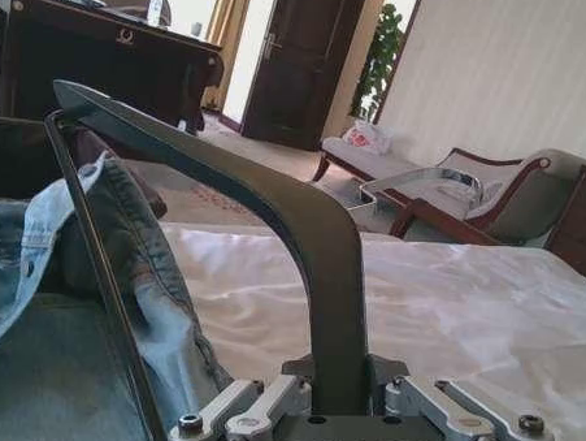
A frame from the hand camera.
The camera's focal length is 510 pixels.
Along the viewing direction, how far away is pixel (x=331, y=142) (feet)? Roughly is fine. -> ~13 feet.
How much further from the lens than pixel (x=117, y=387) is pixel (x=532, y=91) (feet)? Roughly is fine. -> ~10 feet.
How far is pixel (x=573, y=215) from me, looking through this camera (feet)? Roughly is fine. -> ~9 feet.
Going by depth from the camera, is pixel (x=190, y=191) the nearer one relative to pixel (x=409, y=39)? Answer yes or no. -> Yes.
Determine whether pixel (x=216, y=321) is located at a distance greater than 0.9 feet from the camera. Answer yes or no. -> Yes.
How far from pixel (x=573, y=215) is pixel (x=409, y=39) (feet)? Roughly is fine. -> ~7 feet.
